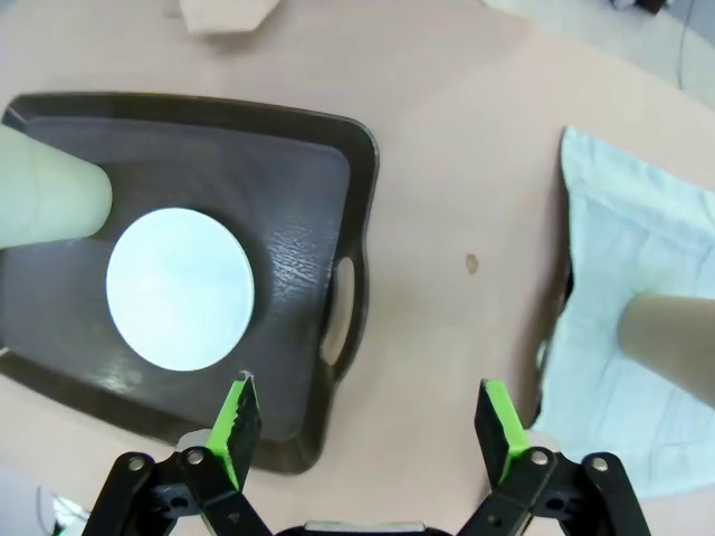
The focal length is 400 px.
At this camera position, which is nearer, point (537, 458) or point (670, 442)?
point (537, 458)

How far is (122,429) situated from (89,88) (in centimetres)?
31.9

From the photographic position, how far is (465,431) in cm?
33.5

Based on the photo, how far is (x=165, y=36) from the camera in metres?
0.298

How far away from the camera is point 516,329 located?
327 millimetres

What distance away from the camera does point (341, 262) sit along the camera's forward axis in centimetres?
31.2

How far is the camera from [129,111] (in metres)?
0.296

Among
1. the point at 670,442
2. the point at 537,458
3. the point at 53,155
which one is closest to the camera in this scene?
the point at 537,458

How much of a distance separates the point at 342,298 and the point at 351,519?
0.716 feet

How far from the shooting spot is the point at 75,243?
310 millimetres

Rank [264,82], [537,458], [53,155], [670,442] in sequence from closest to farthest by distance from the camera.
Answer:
1. [537,458]
2. [53,155]
3. [264,82]
4. [670,442]

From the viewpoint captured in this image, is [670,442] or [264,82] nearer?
[264,82]

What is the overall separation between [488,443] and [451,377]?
0.221m

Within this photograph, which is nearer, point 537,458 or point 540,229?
point 537,458

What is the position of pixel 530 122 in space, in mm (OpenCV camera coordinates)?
(148, -132, 311)

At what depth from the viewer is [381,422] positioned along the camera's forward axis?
333 millimetres

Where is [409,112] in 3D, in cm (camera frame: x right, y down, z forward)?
(4.1, -13.3, 31.0)

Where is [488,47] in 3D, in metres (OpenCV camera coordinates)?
(0.114, -0.201, 0.305)

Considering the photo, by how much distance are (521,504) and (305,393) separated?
0.867 ft

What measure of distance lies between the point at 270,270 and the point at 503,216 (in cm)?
19.4

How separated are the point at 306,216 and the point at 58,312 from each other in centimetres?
26.2

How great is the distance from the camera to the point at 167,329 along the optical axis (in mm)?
265

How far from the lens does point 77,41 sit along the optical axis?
0.964ft
